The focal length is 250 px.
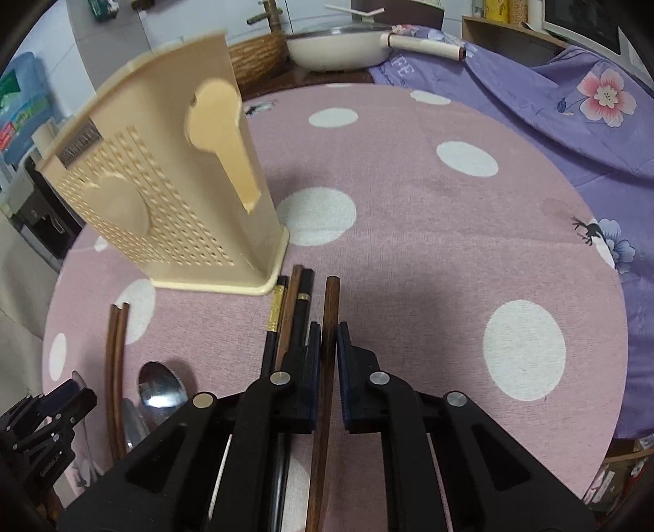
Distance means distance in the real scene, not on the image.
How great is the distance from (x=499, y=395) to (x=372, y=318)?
95 millimetres

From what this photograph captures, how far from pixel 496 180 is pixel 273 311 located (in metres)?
0.24

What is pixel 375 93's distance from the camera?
0.36 metres

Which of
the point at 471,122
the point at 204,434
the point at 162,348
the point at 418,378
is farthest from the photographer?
the point at 471,122

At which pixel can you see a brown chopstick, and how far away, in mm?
[329,311], 137 mm

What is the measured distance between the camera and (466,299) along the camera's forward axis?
144 mm

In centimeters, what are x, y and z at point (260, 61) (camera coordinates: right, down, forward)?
(-17.3, -52.8, 48.1)

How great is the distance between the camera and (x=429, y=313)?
0.473ft

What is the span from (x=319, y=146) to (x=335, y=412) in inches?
10.48

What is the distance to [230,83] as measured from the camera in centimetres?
9.5

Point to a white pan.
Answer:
(339, 45)

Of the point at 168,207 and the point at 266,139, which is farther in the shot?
the point at 266,139

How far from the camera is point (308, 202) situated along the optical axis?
0.22 m

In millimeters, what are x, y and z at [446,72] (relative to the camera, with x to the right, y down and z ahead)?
(272, -433, 397)

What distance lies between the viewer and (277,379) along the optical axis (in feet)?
0.24

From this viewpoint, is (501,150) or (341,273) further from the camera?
(501,150)

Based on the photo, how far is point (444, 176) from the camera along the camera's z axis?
21.2 cm

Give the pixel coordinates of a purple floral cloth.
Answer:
[572, 115]

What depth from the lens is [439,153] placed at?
0.23 m

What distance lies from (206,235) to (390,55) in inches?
24.95
